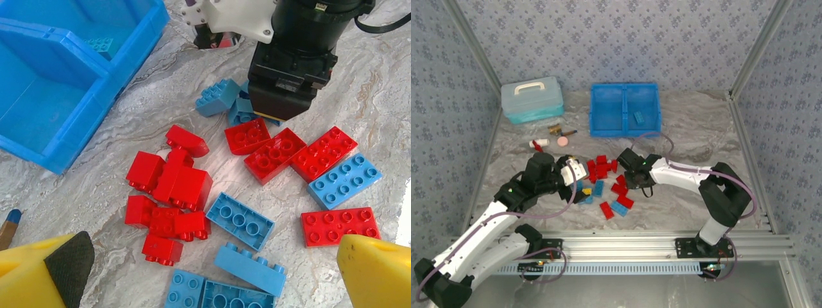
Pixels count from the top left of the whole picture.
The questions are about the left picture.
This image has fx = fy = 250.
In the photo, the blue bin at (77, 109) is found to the left of the gripper.
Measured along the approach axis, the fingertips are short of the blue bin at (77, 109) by 25.4 centimetres.
